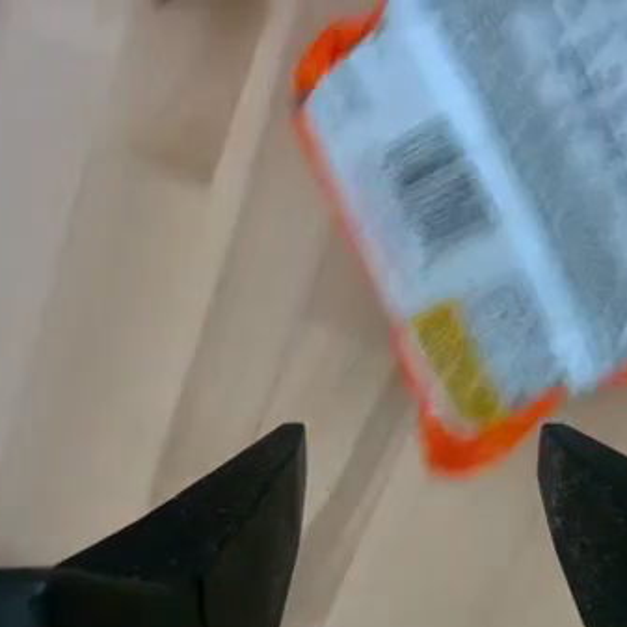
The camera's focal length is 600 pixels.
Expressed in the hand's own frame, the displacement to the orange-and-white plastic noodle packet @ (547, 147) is 1.4 inches right, 2.0 inches up and 2.4 inches forward.
